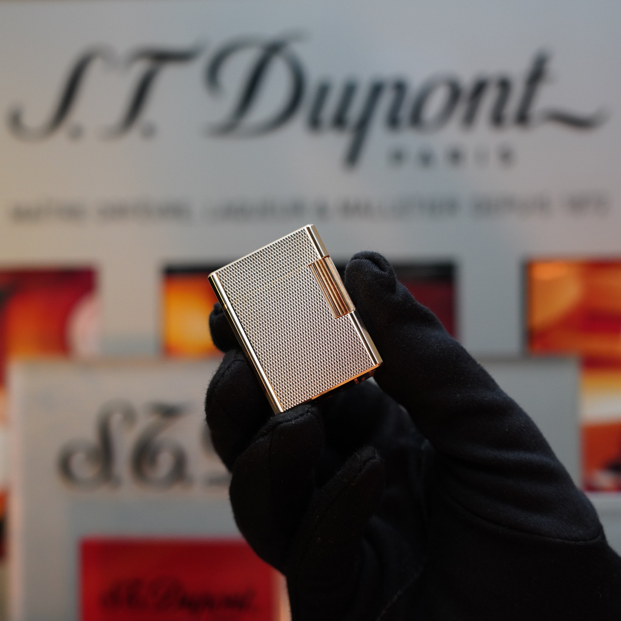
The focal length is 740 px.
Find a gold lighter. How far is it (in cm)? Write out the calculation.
Position in the image: (295, 319)
Endpoints: (256, 250), (332, 390)
Size in pixels = √((332 − 256)² + (390 − 250)²) = 159 px
Actual size ≈ 4.7 cm
Depth = focal length × actual size ÷ size in pixels = 740 × 4.7 ÷ 159 = 21.9 cm
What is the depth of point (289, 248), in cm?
22.2
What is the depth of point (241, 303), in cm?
22.0
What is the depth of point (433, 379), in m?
0.227
